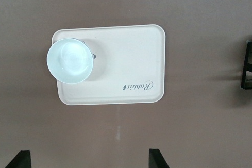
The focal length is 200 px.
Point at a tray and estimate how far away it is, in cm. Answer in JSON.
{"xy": [132, 60], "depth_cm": 55.7}
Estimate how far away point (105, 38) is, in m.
0.545
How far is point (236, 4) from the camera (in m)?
0.503
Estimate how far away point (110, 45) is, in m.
0.549
